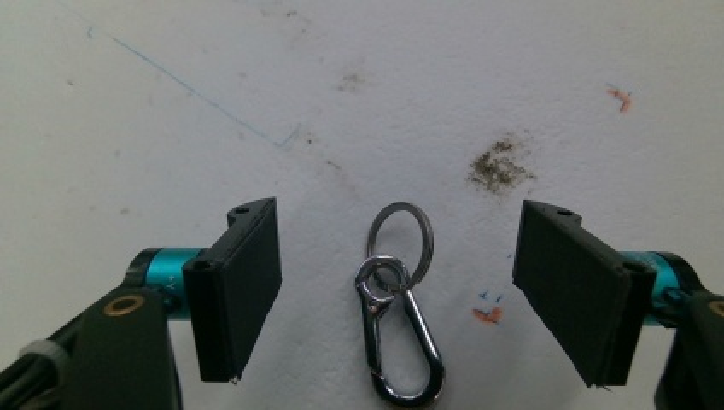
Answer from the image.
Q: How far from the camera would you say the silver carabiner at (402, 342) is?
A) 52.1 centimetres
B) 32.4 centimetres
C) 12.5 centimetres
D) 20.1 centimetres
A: C
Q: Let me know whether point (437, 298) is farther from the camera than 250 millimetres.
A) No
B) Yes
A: A
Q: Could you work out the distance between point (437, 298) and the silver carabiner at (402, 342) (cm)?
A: 1.9 centimetres
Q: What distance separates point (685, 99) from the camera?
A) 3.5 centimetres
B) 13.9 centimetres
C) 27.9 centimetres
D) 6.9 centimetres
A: B
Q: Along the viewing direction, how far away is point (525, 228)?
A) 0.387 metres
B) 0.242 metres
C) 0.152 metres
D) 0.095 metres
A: D
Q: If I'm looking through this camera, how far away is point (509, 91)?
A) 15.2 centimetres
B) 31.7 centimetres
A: A
